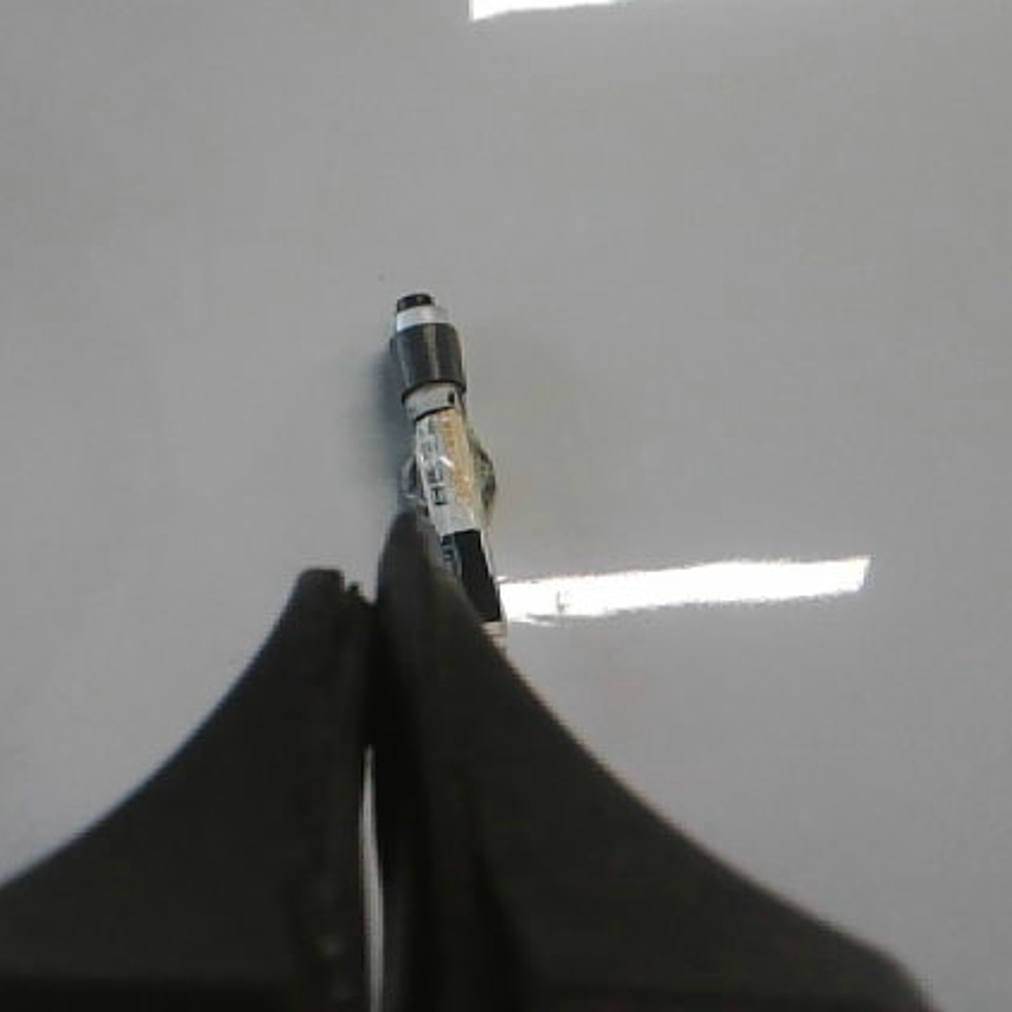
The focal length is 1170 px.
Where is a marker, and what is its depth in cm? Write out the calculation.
Pixel: (450, 474)
Edge pixels: (404, 474), (492, 465)
Apparent size = √((492 − 404)² + (474 − 465)²) = 88 px
Actual size ≈ 2.9 cm
Depth = focal length × actual size ÷ apparent size = 1170 × 2.9 ÷ 88 = 38.6 cm
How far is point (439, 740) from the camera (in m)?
0.086
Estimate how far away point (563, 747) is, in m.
0.086
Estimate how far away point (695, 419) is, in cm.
39.1
